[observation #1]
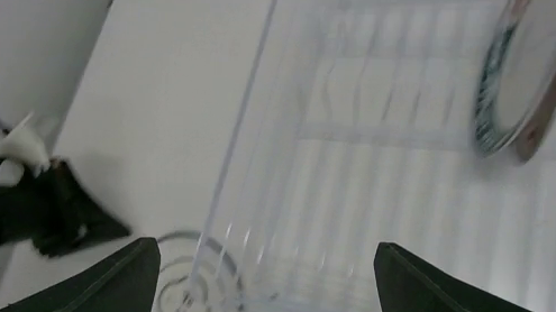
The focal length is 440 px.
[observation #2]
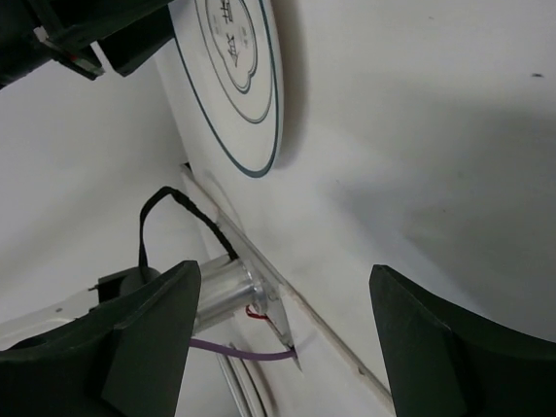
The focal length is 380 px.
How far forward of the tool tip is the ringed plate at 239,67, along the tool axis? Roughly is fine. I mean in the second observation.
161 mm

